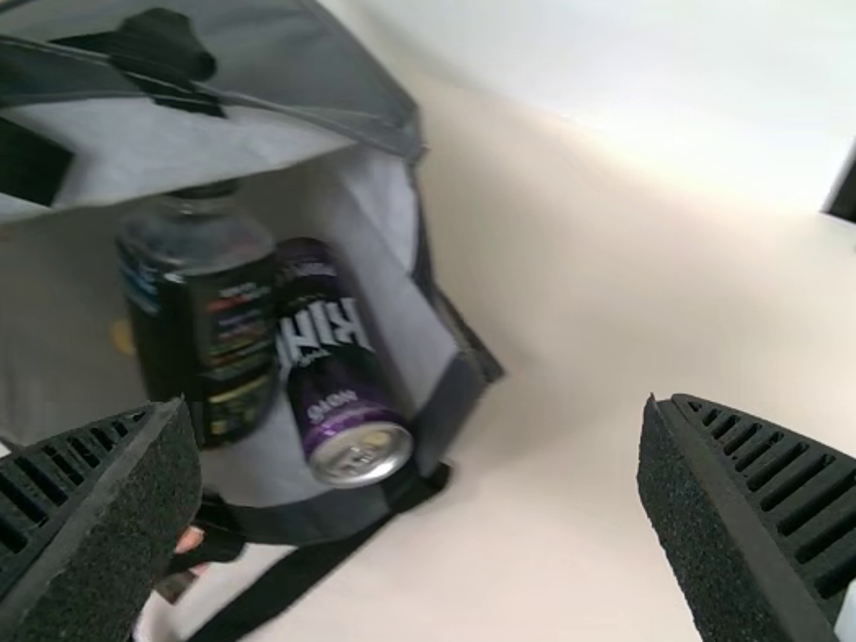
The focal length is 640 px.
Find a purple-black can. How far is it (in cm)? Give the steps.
Position in the image: (356, 441)
Edges: (286, 379), (372, 345)
Span in pixels = √((372 - 286)² + (379 - 345)²) = 92 px
Actual span ≈ 4.9 cm
Depth = focal length × actual span / span in pixels = 640 × 4.9 / 92 = 34.1 cm
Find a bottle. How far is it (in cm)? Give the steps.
Position in the image: (196, 260)
Edges: (132, 331), (273, 304)
Span in pixels = √((273 - 132)² + (331 - 304)²) = 144 px
Actual span ≈ 6.9 cm
Depth = focal length × actual span / span in pixels = 640 × 6.9 / 144 = 30.7 cm
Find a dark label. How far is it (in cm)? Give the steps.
Position in the image: (205, 327)
Edges: (136, 346), (273, 346)
Span in pixels = 273 - 136 = 137 px
Actual span ≈ 6.7 cm
Depth = focal length × actual span / span in pixels = 640 × 6.7 / 137 = 31.3 cm
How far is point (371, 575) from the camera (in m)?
0.34
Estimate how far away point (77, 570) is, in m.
0.07
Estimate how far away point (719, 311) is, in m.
0.40
